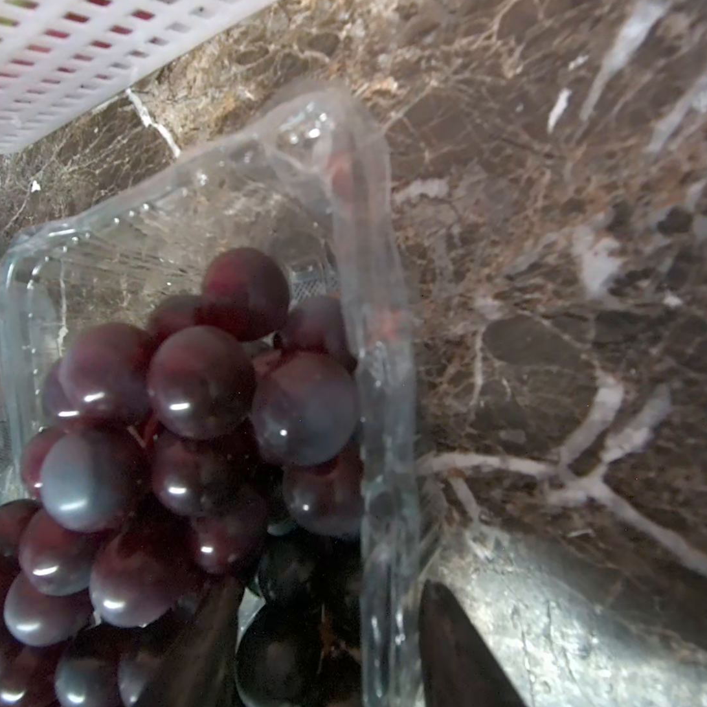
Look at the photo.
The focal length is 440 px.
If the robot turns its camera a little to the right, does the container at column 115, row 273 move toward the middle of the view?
No
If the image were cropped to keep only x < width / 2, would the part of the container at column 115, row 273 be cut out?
No
